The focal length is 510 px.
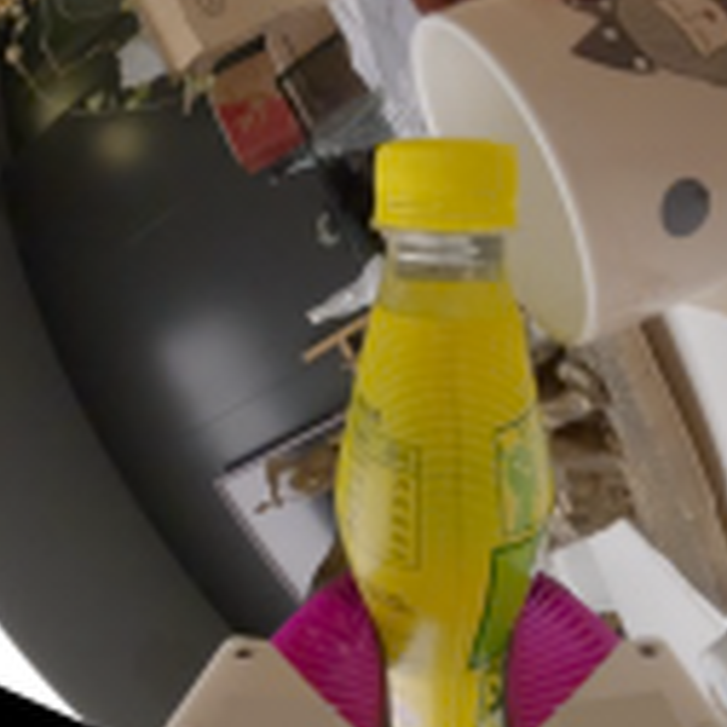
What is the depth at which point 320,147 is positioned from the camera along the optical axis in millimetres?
713

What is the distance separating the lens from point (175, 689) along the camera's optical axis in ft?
6.40

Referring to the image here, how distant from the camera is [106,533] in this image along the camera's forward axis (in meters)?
2.23

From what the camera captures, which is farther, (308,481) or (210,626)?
(210,626)

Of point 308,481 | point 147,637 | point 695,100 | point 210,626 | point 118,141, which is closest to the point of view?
point 695,100

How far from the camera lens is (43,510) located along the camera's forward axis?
1.87m

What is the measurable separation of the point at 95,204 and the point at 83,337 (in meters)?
0.72

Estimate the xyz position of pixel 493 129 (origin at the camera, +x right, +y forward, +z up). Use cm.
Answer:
(3.5, 13.0, 6.7)

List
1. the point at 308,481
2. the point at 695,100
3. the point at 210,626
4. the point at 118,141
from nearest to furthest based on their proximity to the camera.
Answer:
1. the point at 695,100
2. the point at 308,481
3. the point at 118,141
4. the point at 210,626

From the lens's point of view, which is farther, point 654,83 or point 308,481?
point 308,481

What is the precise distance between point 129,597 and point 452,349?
2.62m

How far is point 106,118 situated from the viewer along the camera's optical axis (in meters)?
2.29

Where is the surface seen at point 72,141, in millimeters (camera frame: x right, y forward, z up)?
(-1746, 2326, 1260)

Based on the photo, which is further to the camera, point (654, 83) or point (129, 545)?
point (129, 545)

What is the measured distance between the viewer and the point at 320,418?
96.45 inches

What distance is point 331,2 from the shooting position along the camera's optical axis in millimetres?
693

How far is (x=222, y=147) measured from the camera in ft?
7.43

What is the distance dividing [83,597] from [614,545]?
84.66 inches

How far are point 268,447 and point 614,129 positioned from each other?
2523 mm

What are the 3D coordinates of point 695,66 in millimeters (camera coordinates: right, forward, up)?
(53, 60, 52)

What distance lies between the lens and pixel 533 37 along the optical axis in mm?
66

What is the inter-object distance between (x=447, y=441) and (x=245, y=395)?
2.45 m

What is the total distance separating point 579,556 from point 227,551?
6.251ft
